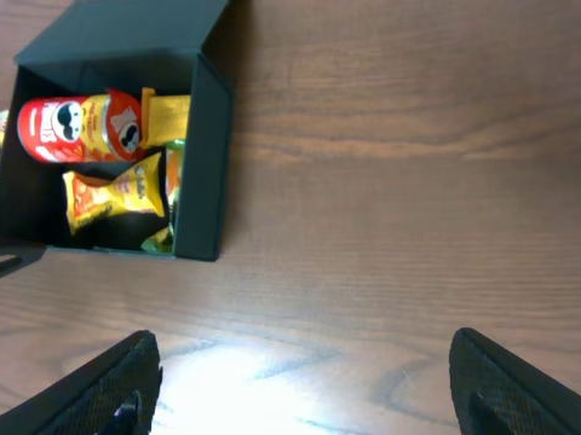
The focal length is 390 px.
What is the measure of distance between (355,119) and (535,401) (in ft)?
1.142

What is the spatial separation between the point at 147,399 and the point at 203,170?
28.7 centimetres

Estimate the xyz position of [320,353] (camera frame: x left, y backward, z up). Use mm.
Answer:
(-27, -355, -123)

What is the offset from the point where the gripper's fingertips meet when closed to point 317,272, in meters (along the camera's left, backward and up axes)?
(-0.024, -0.273, -0.017)

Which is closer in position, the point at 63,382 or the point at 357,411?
the point at 63,382

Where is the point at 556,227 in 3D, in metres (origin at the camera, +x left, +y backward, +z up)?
(-0.227, -0.328, -0.009)

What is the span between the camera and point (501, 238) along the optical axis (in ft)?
1.104

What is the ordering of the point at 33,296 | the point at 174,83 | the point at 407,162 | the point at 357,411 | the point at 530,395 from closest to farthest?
the point at 530,395, the point at 357,411, the point at 407,162, the point at 174,83, the point at 33,296

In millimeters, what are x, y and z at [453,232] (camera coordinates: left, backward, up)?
(-145, -346, -13)

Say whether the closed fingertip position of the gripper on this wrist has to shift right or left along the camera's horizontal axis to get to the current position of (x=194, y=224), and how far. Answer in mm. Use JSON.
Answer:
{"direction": "left", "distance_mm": 85}

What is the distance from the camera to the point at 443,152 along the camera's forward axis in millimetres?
360

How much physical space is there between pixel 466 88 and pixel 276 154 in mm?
192

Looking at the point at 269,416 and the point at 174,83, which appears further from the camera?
the point at 174,83

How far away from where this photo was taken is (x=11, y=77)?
49.3 cm

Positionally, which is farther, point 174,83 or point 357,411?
point 174,83

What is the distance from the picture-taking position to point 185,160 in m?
0.330

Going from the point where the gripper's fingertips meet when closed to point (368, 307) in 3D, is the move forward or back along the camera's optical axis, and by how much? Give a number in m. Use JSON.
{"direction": "forward", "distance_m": 0.257}

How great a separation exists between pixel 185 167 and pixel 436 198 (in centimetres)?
22.3

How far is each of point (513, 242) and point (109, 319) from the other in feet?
1.297

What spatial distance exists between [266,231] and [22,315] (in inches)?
11.36

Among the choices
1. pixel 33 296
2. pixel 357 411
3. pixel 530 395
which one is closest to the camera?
pixel 530 395

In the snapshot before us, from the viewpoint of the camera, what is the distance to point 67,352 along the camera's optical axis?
412 mm

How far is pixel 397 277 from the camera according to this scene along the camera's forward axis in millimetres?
351

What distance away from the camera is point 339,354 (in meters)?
0.351

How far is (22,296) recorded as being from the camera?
1.427 feet

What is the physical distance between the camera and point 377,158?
373 mm

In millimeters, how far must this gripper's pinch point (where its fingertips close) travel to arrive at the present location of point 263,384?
294
